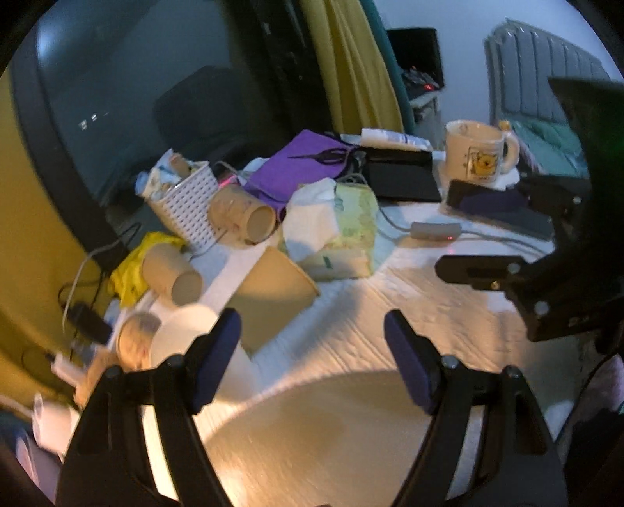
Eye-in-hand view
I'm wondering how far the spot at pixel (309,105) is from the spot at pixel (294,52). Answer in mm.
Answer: About 230 mm
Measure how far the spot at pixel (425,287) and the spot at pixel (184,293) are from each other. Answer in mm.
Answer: About 271 mm
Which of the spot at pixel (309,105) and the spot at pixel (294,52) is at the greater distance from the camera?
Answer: The spot at pixel (309,105)
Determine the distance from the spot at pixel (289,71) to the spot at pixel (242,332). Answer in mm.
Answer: About 897 mm
